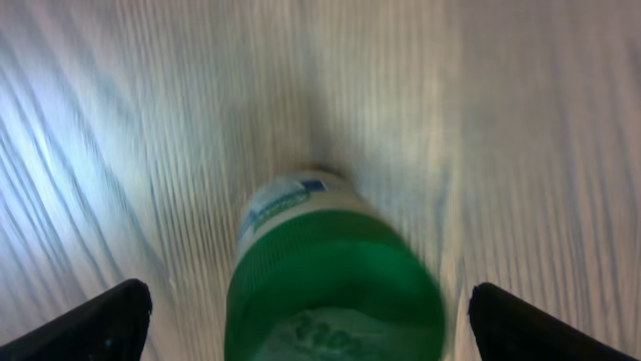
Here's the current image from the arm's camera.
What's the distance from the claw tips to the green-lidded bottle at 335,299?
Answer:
Around 0.3 inches to the green-lidded bottle at 335,299.
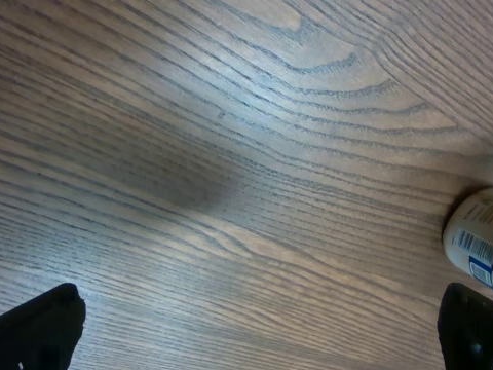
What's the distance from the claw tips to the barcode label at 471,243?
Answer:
Around 7.9 inches to the barcode label at 471,243.
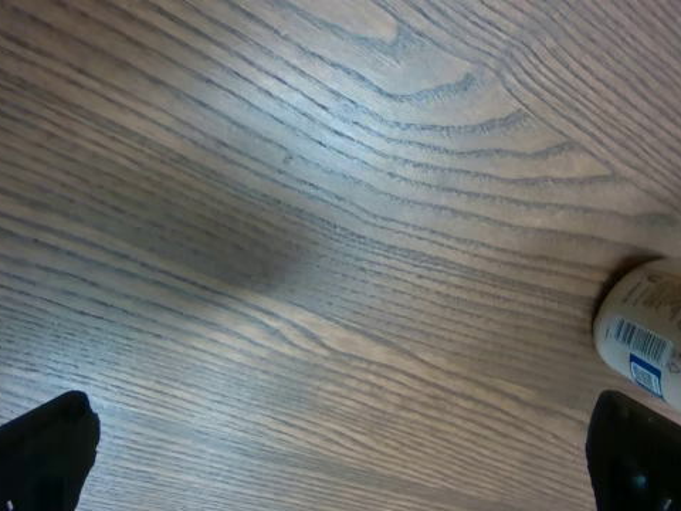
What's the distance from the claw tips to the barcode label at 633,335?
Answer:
Around 7.9 inches to the barcode label at 633,335.
